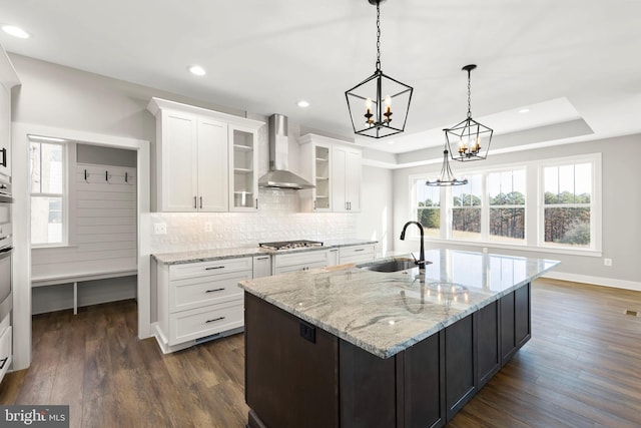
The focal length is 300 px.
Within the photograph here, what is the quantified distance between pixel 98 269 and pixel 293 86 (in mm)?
3744

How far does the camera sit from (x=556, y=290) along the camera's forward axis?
489 cm

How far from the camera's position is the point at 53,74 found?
277 centimetres

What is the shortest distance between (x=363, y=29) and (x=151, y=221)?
9.19 feet

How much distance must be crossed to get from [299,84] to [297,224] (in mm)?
2023

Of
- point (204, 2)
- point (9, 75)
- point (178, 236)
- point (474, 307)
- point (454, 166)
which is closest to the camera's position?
point (474, 307)

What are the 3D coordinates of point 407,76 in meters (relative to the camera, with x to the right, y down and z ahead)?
(0.88, -1.39, 3.05)

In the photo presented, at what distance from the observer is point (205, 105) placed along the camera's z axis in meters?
3.69

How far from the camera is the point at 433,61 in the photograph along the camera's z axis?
2.75 metres

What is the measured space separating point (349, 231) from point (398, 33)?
11.1 feet

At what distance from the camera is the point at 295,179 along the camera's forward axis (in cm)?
402

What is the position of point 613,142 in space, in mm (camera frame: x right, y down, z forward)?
(4951, -1202, 5070)

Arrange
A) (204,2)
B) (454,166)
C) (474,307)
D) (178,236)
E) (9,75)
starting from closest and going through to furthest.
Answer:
(474,307) → (204,2) → (9,75) → (178,236) → (454,166)

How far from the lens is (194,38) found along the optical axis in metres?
2.40

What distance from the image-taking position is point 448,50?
2.56m

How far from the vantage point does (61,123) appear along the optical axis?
110 inches

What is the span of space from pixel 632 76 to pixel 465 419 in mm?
3564

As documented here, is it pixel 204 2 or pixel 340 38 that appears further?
pixel 340 38

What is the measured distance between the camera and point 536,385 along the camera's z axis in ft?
7.57

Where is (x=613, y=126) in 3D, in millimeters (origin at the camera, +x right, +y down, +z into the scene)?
(4387, -1305, 4492)

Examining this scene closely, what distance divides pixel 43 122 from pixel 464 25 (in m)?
3.64

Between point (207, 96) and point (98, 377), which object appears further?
point (207, 96)

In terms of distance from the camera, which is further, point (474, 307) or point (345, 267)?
point (345, 267)
